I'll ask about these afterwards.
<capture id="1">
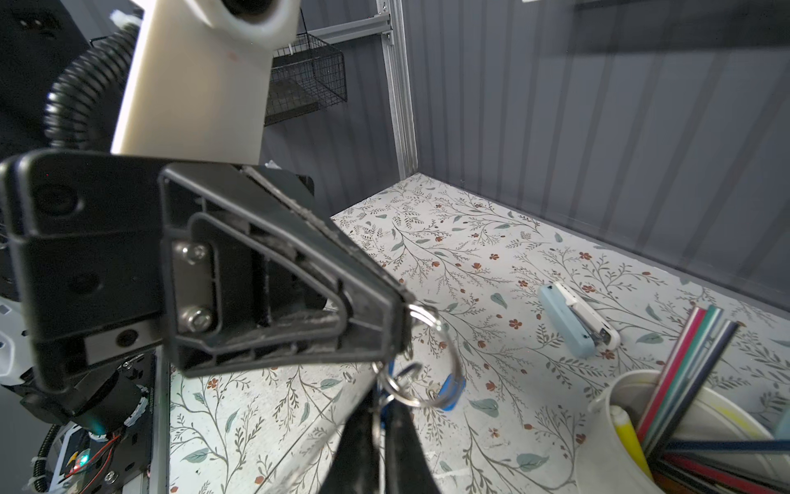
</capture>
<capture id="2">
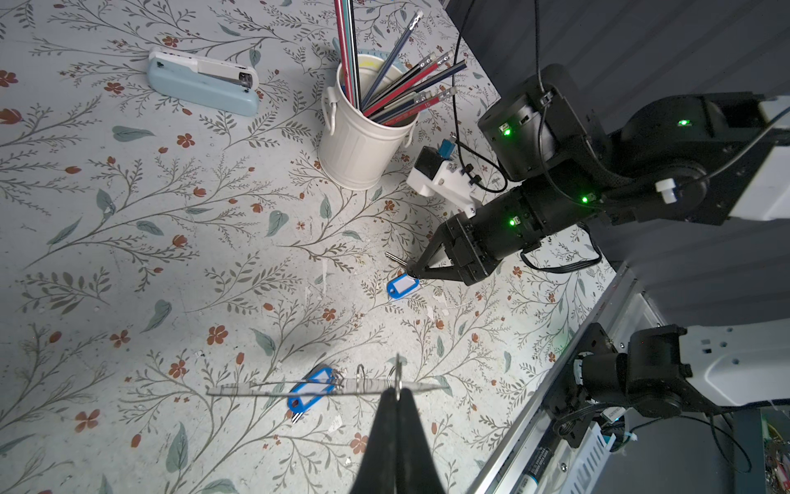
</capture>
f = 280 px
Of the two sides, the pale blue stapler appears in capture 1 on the right.
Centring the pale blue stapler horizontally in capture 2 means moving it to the right.
